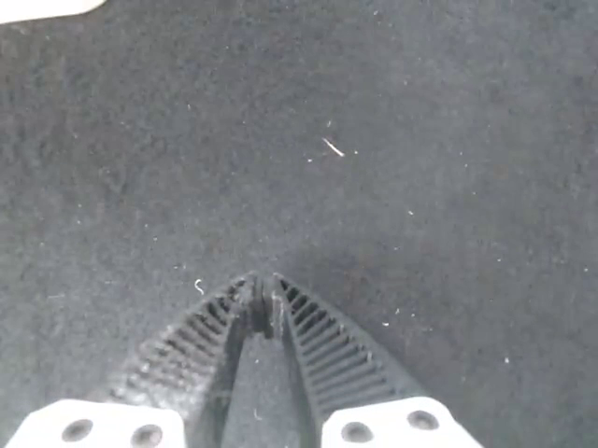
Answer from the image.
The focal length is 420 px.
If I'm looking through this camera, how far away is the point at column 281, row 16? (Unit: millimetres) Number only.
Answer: 148
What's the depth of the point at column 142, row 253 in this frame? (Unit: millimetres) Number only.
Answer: 147
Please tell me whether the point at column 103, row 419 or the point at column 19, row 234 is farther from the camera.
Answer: point at column 19, row 234
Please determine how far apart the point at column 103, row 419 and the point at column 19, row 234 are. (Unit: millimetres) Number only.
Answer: 104
